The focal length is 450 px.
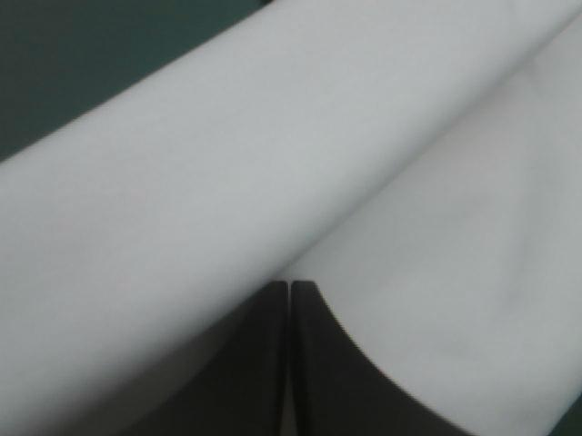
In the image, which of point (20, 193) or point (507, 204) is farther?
point (507, 204)

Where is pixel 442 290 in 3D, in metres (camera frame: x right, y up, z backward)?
(0.049, -0.030, -0.142)

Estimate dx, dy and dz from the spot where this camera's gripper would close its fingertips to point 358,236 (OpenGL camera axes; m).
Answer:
(0.020, 0.019, -0.018)

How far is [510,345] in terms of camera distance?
0.480 ft

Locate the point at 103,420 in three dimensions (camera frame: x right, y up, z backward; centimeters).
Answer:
(-4.5, -5.5, -11.0)

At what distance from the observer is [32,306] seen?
8.3 cm

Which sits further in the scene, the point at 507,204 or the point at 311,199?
the point at 507,204

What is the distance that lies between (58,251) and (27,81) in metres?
0.057

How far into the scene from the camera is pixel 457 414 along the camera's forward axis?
0.138 m

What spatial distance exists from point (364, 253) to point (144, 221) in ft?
0.234

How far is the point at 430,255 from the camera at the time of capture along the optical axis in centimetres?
14.3

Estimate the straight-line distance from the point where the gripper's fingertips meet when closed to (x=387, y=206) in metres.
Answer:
0.047

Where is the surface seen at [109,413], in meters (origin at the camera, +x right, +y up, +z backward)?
(-0.043, -0.053, -0.111)

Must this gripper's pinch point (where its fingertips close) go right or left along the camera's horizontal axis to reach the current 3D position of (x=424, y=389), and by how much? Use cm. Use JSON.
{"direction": "right", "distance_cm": 3.9}

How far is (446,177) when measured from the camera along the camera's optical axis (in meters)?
0.150

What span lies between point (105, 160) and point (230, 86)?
32 mm

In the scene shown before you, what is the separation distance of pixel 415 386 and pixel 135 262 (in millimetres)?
93

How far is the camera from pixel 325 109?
109mm

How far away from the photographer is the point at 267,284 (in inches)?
4.40

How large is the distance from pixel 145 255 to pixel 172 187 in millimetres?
15

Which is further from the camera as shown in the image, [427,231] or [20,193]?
[427,231]

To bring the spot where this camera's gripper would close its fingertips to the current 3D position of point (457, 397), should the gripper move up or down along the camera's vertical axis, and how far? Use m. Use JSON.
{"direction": "down", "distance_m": 0.030}

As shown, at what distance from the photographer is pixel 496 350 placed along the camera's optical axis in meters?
0.145

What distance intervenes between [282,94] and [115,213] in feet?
0.153

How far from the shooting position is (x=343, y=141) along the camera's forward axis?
10.8cm
